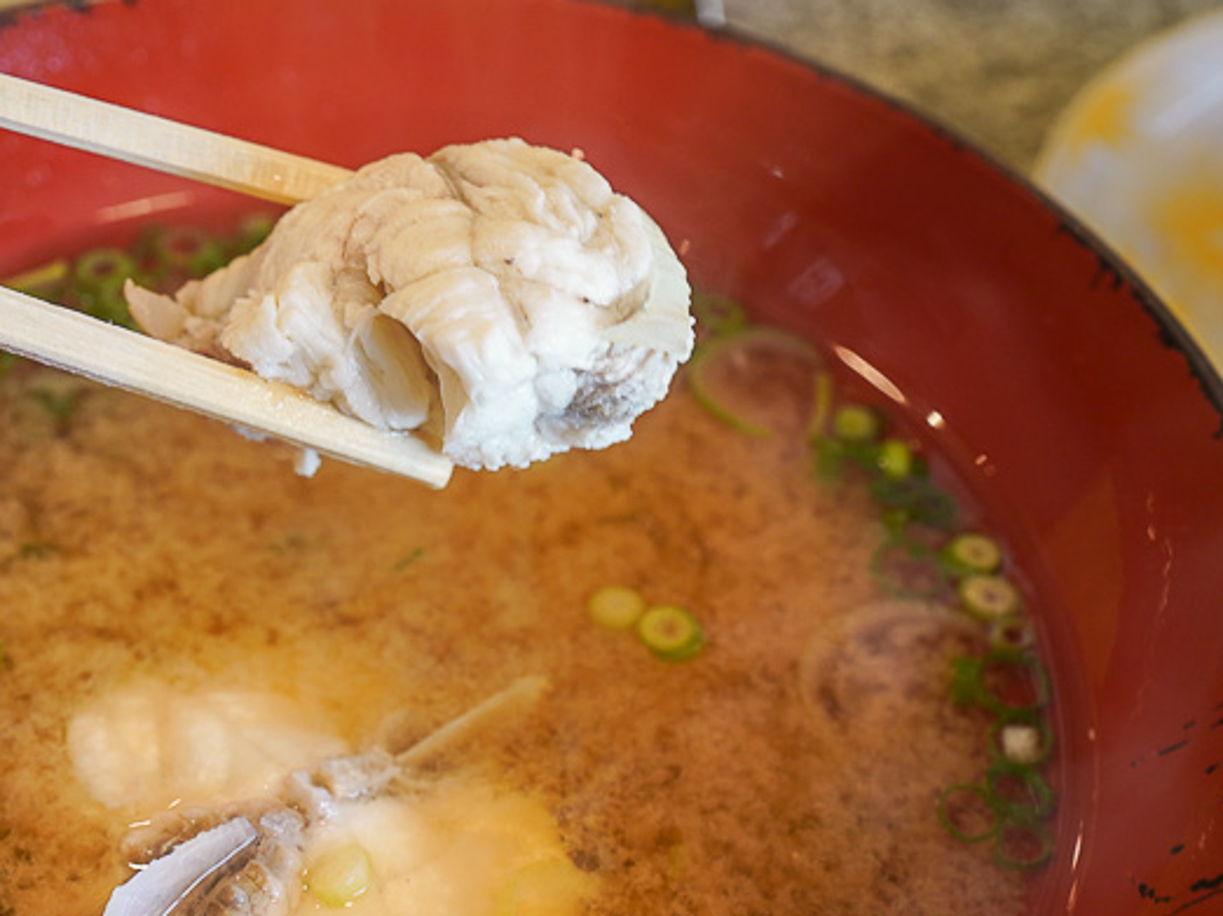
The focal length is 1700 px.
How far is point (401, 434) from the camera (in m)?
0.111
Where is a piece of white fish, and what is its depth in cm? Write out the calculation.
Location: (455, 303)
Opposite edges: (127, 294), (689, 312)
Span in the image = sqrt((689 - 127)**2 + (312 - 294)**2) = 562 px
Physical span ~ 3.6 cm
Depth = focal length * physical span / span in the image = 1700 * 3.6 / 562 = 10.9 cm
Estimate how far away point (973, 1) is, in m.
0.241
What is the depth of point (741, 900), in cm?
12.0
